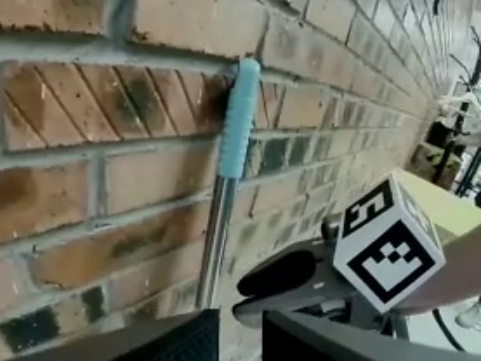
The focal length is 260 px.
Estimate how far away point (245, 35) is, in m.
0.196
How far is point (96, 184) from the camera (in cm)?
16.8
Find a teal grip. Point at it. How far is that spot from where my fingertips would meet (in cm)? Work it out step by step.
Where the fingertips would meet: pixel (254, 309), depth ≈ 11.0 cm
Teal grip: pixel (242, 99), depth ≈ 20.6 cm
Ahead = object depth - fingertip depth = 20.6 - 11.0 = 9.6 cm
Right of the fingertips ≈ -0.3 cm
Down from the fingertips ≈ -12.6 cm
Straight-line distance = sqrt(ahead^2 + right^2 + down^2) = sqrt(9.6^2 + (-0.3)^2 + (-12.6)^2) = 15.8 cm
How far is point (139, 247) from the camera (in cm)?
22.6
